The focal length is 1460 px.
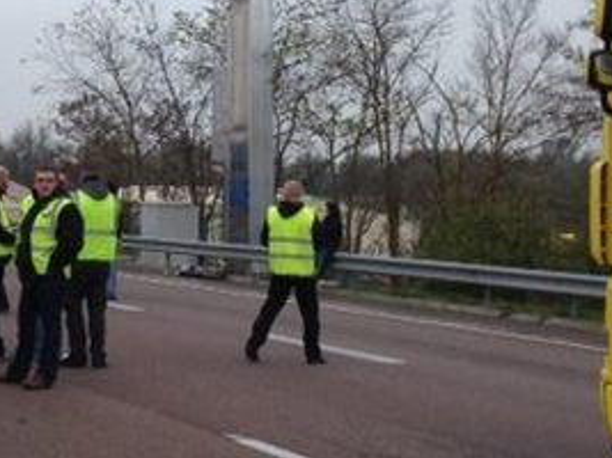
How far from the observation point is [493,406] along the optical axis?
1146 cm

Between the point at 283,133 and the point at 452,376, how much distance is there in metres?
25.0

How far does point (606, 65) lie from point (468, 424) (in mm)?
3790

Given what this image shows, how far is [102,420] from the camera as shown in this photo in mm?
10138

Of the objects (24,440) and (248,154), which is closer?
(24,440)

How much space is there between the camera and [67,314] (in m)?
13.1

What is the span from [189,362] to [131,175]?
28545mm

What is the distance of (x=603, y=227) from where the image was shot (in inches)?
300

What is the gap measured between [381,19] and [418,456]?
28.7 m

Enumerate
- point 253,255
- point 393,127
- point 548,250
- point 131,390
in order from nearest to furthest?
point 131,390, point 548,250, point 253,255, point 393,127

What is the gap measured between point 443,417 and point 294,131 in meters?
27.4

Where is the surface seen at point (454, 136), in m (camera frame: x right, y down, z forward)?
(3.78, -2.37, 37.58)

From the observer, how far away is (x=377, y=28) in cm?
3684

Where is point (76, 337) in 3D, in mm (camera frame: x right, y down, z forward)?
(-2072, 987, 13125)

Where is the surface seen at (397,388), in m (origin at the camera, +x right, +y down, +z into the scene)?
(0.76, 1.33, 12.32)

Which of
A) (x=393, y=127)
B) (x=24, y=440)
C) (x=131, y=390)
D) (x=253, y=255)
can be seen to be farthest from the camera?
(x=393, y=127)

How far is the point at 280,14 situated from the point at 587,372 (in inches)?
946

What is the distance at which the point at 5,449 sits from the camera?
8.85 meters

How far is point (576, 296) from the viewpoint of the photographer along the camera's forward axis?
19232mm

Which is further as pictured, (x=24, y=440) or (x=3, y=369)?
(x=3, y=369)

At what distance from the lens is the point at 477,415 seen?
35.8 feet

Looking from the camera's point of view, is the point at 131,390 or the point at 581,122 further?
the point at 581,122

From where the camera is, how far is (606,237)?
760 cm
